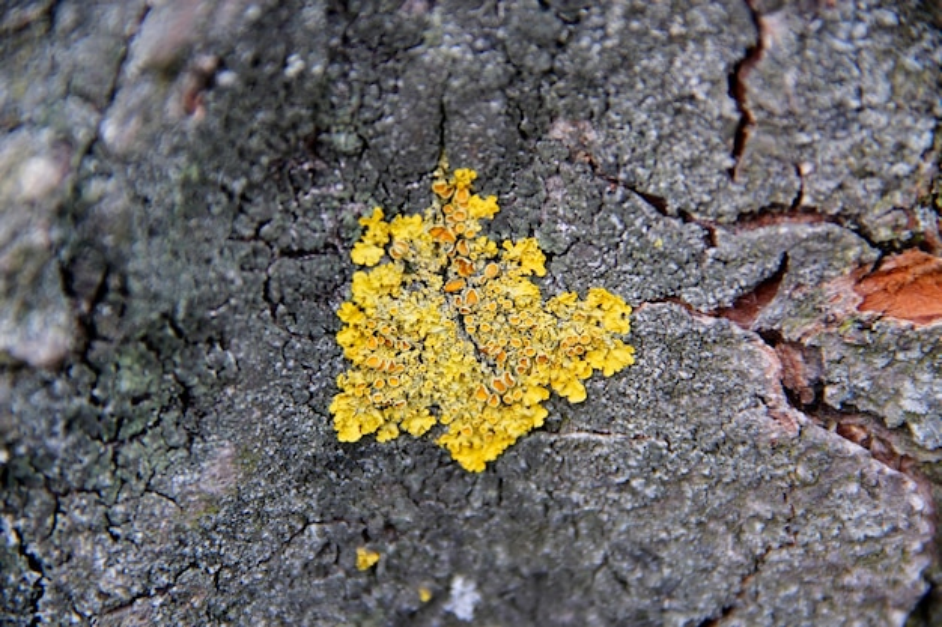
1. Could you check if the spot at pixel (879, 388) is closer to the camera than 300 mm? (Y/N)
Y
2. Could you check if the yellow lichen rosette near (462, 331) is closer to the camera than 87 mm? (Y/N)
N
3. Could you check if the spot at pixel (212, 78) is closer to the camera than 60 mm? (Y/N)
N
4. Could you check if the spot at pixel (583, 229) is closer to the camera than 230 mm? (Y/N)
Y
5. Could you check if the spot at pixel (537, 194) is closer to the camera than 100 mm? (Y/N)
N
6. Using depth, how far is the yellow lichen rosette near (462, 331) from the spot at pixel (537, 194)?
That's roughly 20 mm.
